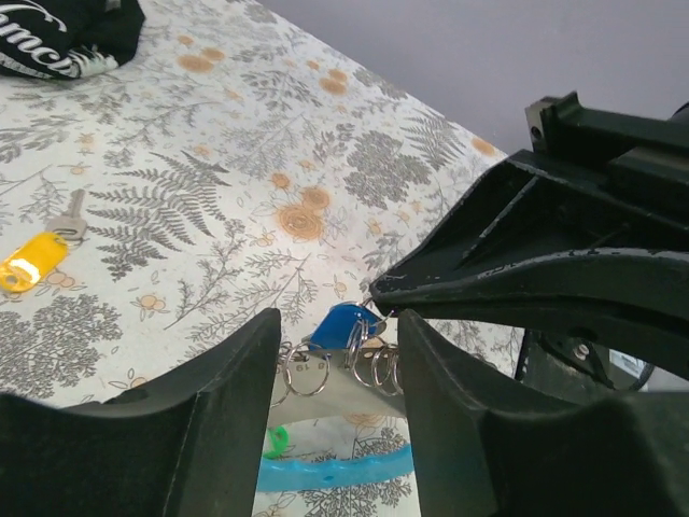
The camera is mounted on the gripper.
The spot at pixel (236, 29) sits fifty-nine centimetres from the camera.
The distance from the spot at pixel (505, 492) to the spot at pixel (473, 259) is eleven centimetres.
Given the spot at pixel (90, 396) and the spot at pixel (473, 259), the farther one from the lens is the spot at pixel (90, 396).
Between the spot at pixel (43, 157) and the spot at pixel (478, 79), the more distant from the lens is the spot at pixel (478, 79).
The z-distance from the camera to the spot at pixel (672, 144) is twelve centimetres.
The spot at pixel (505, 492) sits six centimetres from the camera.
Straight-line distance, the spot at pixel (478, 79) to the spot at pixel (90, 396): sixty-four centimetres.
